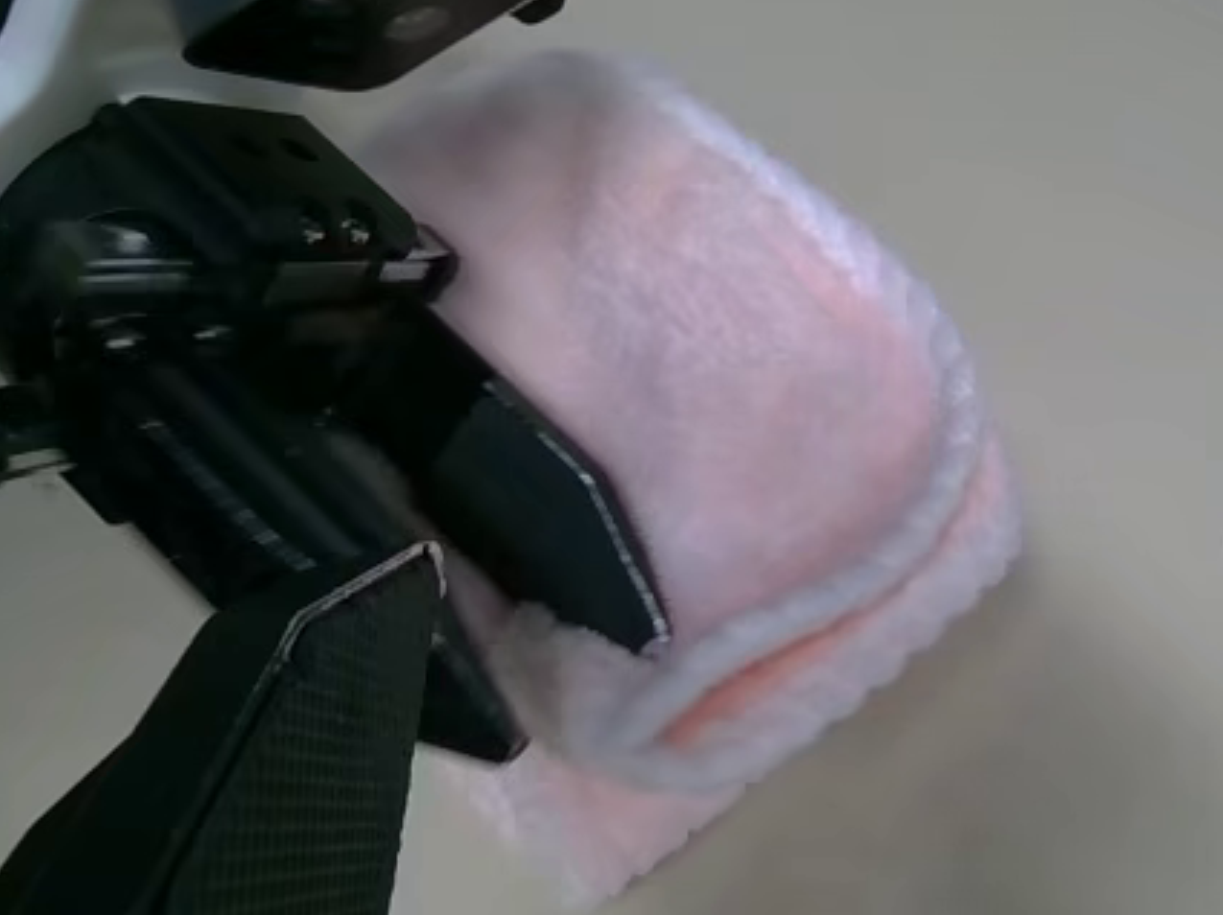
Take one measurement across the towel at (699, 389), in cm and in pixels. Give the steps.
Physical span: about 12.6 cm
Edge pixels: (652, 71), (757, 776)
Span in the image = sqrt((757 - 652)^2 + (776 - 71)^2) = 713 px
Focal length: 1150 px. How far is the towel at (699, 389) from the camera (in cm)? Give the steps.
Depth = focal length * physical span / span in the image = 1150 * 12.6 / 713 = 20.3 cm
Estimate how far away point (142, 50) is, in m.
0.152
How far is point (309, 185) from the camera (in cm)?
16.3
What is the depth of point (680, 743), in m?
0.186
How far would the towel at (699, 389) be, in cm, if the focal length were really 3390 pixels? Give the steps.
Depth = focal length * physical span / span in the image = 3390 * 12.6 / 713 = 59.9 cm
